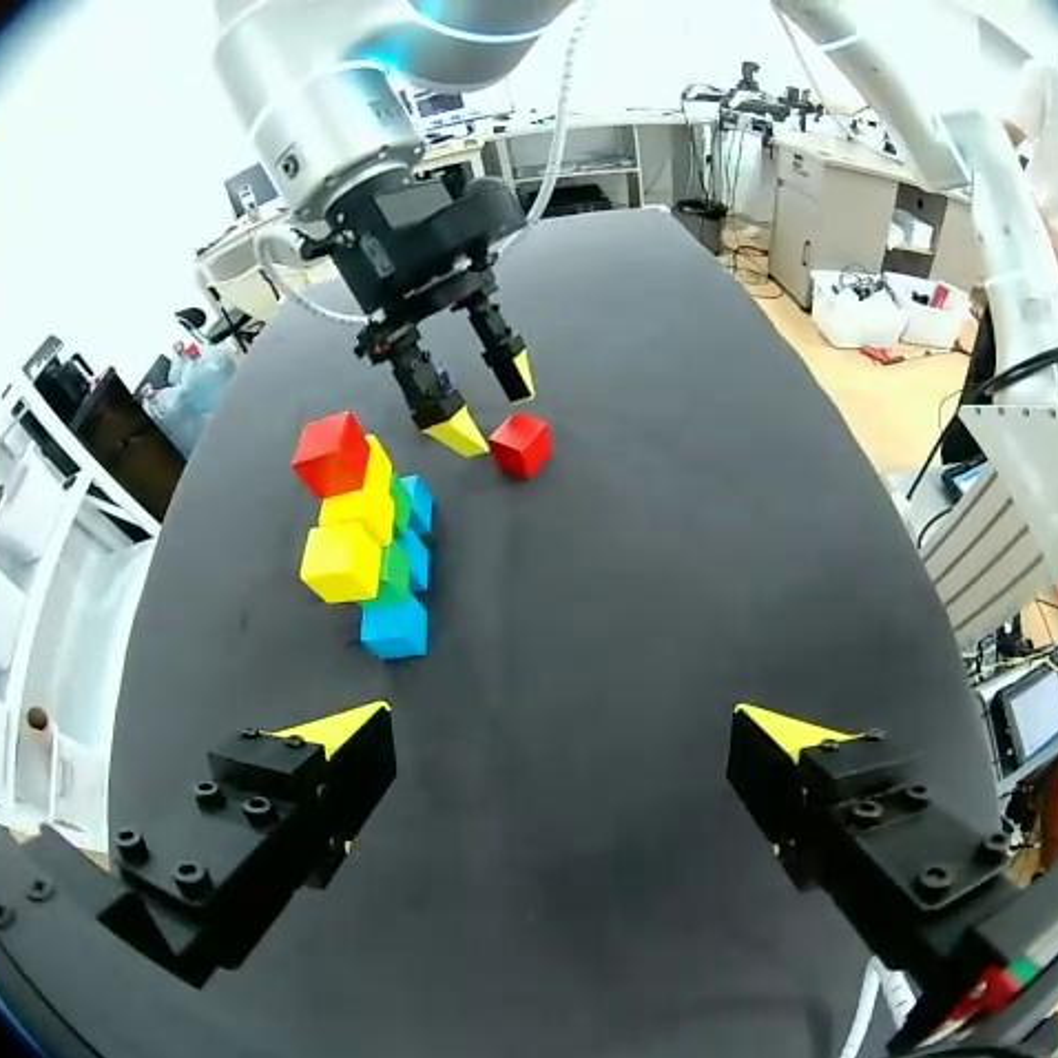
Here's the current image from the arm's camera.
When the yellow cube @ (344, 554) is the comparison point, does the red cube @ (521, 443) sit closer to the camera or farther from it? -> farther
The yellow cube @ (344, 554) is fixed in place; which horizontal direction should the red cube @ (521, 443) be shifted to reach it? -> left
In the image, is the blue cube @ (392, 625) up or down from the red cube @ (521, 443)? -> down
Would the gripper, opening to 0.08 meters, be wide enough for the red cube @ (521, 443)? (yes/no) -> Yes
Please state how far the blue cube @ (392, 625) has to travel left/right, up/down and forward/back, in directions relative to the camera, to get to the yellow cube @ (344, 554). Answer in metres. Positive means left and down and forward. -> 0.010, -0.041, -0.041
